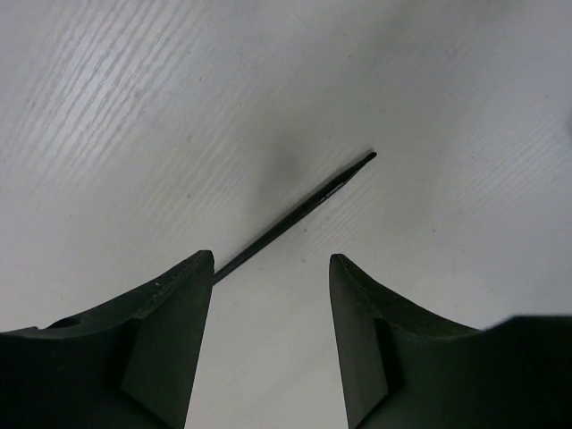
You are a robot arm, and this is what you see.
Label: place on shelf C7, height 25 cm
Query: Distance of the point at 440,384 from the lens? Measure in inches.
Result: approx. 2 inches
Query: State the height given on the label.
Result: 25 cm
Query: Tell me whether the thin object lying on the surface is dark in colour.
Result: Yes, the thin object is dark, close to black.
Query: If you measured straight from the point at 527,217 to the point located at 299,215 with a ruler, what would you get? Measure in inches.
Result: approx. 5 inches
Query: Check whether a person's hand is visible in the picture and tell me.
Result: No, there is no person's hand in view.
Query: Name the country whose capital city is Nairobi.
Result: Kenya
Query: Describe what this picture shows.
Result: A thin, dark, stick-like object with a tapered end lies on a pale surface, with two black gripper fingers at the bottom of the view.
Query: Can you tell how far the point located at 299,215 is from the camera? Measure in inches.
Result: approx. 7 inches
